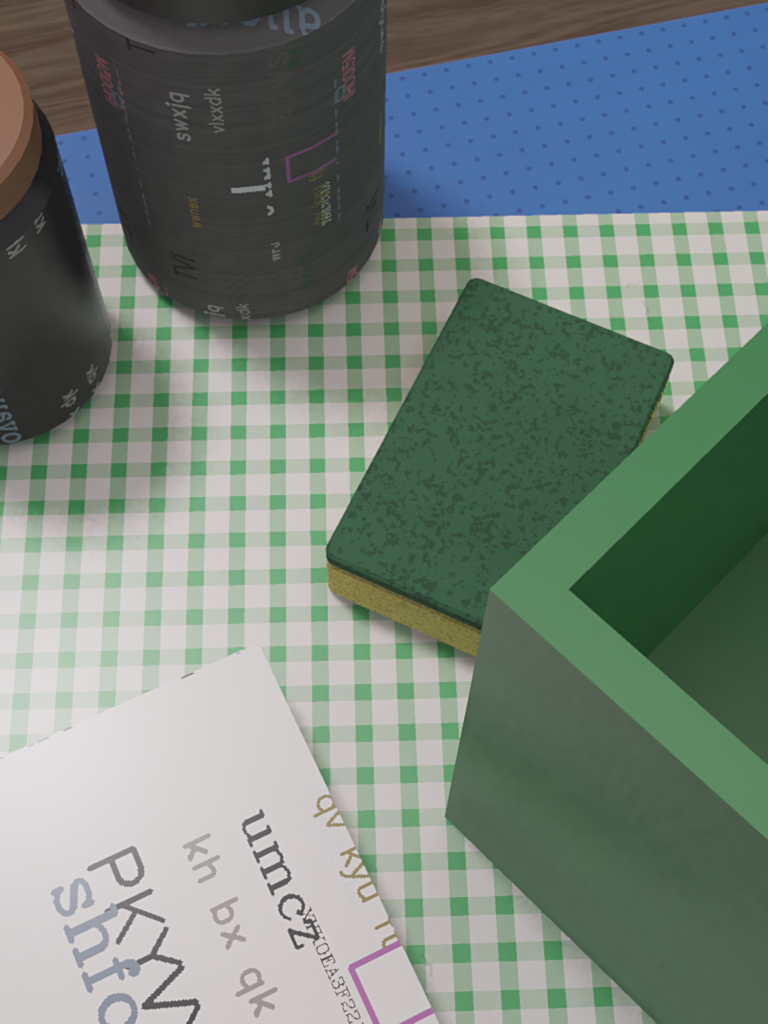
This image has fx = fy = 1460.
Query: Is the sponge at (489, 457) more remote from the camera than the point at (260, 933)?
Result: yes
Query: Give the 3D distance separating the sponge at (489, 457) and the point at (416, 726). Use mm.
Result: 81 millimeters
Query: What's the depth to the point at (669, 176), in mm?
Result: 509 millimeters
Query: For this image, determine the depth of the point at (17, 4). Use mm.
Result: 693 millimeters
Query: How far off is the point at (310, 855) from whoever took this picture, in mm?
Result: 374 millimeters
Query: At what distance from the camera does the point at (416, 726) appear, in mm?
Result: 423 millimeters
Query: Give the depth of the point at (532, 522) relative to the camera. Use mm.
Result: 419 millimeters
